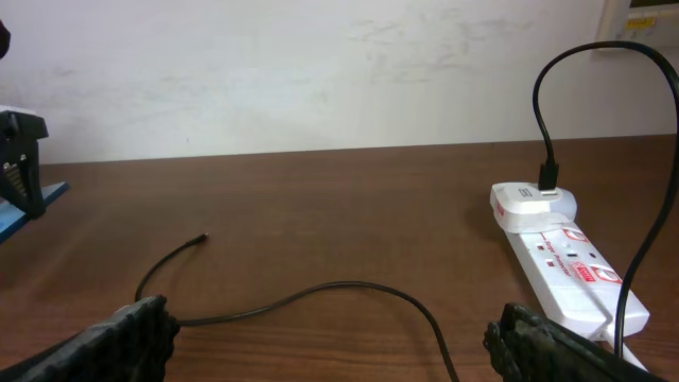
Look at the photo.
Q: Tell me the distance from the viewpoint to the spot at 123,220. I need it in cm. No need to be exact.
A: 48 centimetres.
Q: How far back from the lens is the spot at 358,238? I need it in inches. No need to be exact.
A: 16 inches.
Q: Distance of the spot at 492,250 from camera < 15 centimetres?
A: No.
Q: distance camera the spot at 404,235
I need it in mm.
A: 394 millimetres.
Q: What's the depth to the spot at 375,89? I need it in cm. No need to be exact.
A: 58 centimetres.
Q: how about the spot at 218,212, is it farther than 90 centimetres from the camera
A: No.
